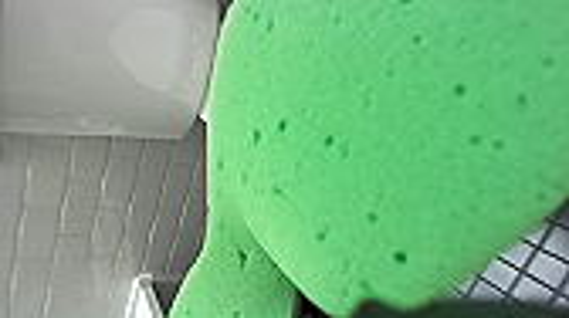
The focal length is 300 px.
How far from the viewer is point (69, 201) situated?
73.4 centimetres

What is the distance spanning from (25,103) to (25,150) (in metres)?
0.212

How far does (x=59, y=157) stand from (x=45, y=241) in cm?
23.7

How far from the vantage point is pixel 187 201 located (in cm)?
91.7

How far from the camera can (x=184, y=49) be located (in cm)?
60.2

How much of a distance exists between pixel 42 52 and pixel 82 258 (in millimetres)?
580

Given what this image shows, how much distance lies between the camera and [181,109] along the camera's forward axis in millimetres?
639

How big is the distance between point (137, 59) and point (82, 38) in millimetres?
89

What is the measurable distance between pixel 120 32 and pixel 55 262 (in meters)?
0.634

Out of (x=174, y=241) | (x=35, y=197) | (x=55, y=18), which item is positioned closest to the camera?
(x=55, y=18)

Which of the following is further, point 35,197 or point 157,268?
point 157,268

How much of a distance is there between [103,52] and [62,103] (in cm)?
11.6

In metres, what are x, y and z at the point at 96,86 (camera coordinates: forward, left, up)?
(0.541, 0.331, 0.139)

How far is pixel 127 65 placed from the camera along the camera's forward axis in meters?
0.555

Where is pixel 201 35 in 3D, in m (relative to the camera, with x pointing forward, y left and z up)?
(0.614, 0.156, 0.263)

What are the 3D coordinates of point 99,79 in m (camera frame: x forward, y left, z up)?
(0.540, 0.324, 0.151)

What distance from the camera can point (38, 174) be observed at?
0.675m

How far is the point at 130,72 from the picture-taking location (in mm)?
562

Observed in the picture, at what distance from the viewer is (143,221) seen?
86.5 centimetres

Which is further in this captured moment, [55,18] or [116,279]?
[116,279]

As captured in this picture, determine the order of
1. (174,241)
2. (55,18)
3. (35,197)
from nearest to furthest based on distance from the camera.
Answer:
(55,18) < (35,197) < (174,241)

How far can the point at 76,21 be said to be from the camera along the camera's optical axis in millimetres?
492

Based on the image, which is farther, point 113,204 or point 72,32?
point 113,204
